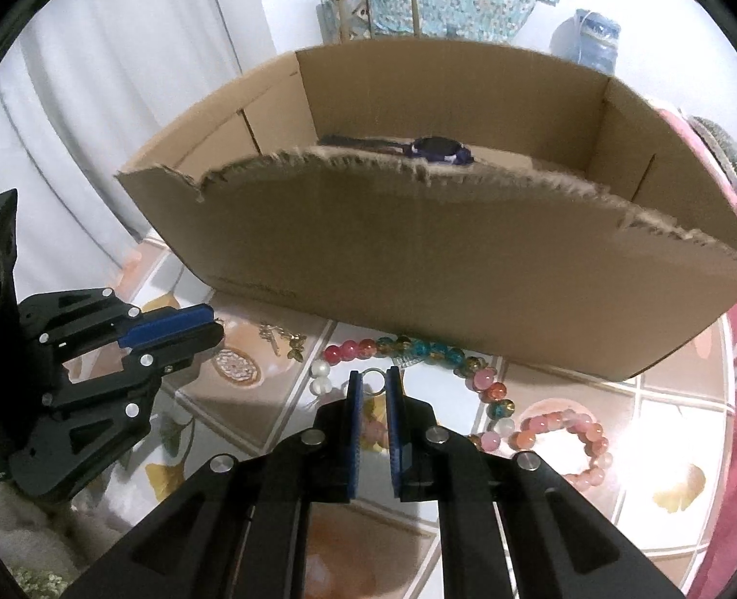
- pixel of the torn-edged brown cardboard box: (423, 258)
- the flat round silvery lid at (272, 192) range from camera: No flat round silvery lid in this image.
